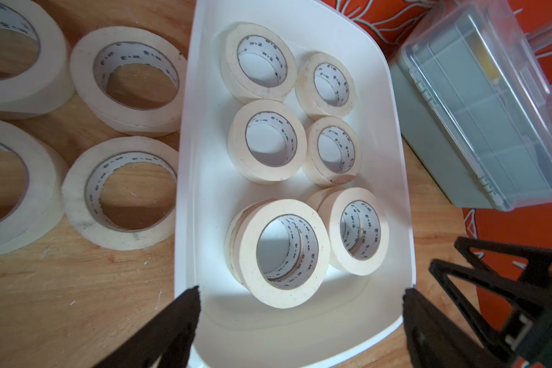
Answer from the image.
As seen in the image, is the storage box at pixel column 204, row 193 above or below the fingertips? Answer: Above.
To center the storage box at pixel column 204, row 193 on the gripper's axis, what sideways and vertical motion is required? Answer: 4.9in to the left / 2.0in down.
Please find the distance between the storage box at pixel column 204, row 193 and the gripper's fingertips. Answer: ~8.8in.
